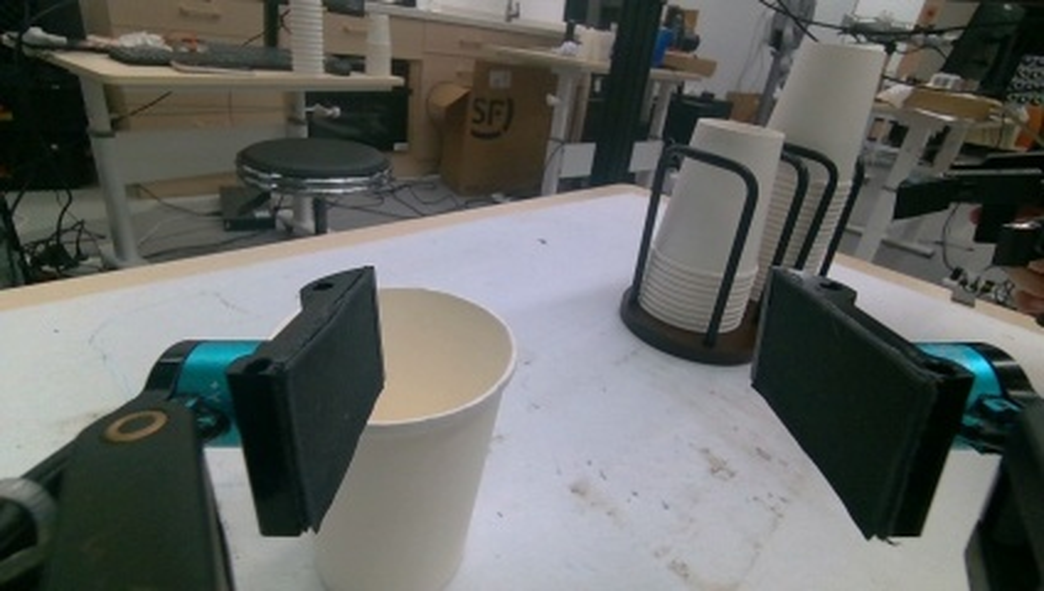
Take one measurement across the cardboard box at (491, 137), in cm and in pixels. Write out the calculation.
Physical size ~ 62.0 cm
Opposite edges: (491, 62), (491, 190)
Size in the image = 190 - 62 = 128 px
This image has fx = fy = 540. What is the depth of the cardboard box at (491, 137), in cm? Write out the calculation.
Distance from the camera = focal length * physical size / size in the image = 540 * 62.0 / 128 = 261.6 cm
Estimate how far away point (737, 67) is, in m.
3.942
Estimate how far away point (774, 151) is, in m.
0.323
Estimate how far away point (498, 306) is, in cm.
38.8
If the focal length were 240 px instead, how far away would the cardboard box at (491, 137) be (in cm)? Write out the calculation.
Distance from the camera = focal length * physical size / size in the image = 240 * 62.0 / 128 = 116.2 cm
